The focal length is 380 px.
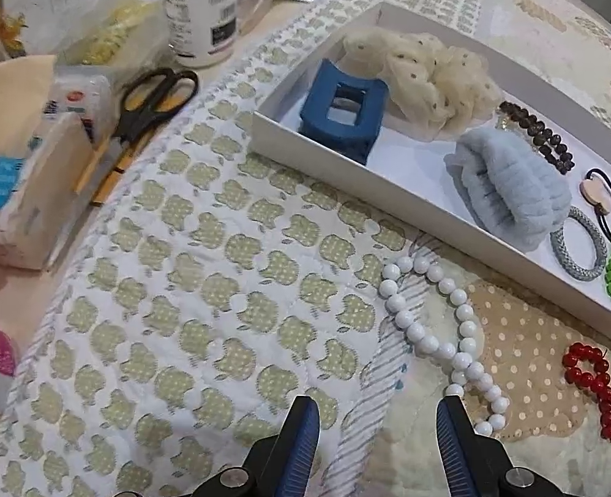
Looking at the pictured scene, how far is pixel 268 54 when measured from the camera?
0.281 metres

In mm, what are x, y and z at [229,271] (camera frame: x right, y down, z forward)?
(-40, 11, 194)

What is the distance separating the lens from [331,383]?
0.172 metres

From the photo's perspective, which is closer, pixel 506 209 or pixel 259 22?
pixel 506 209

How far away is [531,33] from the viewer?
399mm

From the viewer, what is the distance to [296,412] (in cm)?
10.6

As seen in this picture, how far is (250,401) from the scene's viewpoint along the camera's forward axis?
0.542 feet

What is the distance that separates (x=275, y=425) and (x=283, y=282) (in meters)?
0.072

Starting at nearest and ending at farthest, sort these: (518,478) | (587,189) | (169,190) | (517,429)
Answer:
(518,478), (517,429), (169,190), (587,189)

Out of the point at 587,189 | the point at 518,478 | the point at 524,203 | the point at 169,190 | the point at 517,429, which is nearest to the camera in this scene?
the point at 518,478

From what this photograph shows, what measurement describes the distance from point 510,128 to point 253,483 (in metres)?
0.309

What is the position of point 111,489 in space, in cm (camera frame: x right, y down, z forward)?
(-10.0, 10.6, 13.5)

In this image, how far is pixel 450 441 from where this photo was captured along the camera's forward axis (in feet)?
0.294

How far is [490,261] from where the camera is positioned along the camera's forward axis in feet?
0.666

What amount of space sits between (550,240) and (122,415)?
0.283 metres

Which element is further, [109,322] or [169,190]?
[169,190]

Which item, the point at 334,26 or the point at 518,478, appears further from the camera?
the point at 334,26

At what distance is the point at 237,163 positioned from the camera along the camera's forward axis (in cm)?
22.4

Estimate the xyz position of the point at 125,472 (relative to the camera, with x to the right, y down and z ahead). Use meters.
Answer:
(-0.091, 0.098, 0.141)

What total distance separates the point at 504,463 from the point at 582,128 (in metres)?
0.348

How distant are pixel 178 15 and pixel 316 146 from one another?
16.1cm

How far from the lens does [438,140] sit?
25.2 centimetres

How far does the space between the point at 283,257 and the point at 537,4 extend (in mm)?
675
